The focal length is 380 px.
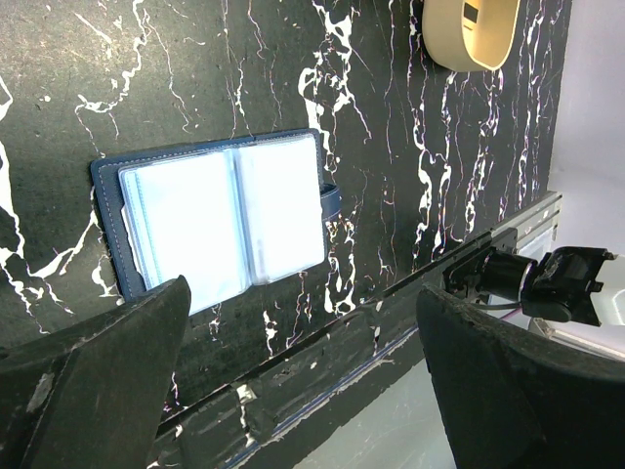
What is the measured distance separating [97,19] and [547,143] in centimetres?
65.6

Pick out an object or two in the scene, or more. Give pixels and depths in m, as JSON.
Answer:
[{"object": "card holder", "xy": [224, 220], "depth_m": 0.241}]

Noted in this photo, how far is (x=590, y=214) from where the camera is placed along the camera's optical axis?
0.672m

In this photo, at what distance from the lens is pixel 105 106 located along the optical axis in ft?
0.635

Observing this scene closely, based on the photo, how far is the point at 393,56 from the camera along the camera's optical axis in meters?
0.328

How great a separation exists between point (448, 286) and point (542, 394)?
43.6cm

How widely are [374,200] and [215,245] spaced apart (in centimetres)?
16.9

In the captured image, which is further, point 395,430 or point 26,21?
point 395,430

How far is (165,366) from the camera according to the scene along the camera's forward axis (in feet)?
0.408

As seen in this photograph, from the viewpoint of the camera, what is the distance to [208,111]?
23.0 cm

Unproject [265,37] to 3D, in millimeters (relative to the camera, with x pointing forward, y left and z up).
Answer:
(244, 26, 128)

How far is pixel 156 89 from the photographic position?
8.20 inches

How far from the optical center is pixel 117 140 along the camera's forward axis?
0.659 feet

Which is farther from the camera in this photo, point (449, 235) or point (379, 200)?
point (449, 235)

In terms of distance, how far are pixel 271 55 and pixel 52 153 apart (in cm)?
14.4

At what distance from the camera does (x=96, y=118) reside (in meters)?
0.192

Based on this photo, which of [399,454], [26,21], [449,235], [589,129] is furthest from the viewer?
[589,129]

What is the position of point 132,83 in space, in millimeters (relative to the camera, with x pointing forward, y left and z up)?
(199, 91, 81)
